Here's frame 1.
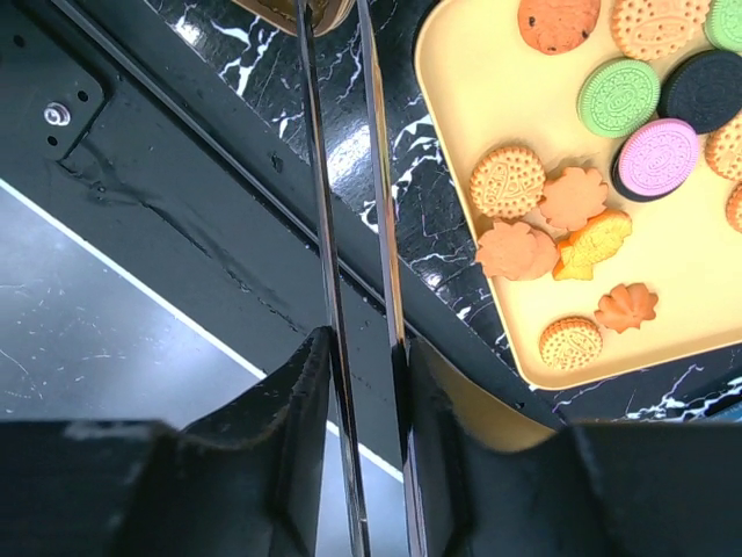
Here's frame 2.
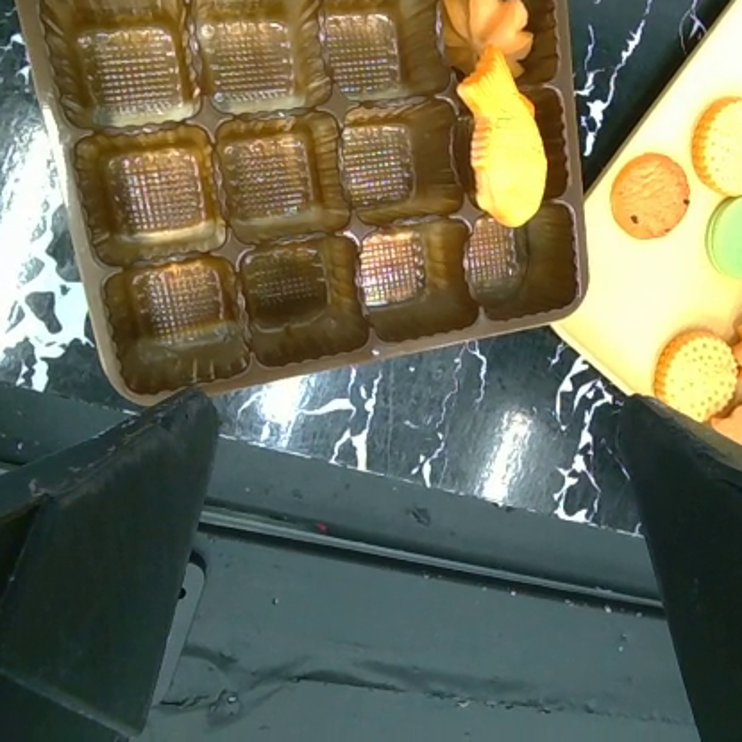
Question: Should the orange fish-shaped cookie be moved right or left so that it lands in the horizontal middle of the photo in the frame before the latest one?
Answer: left

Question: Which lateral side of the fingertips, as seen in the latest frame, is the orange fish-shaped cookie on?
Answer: right

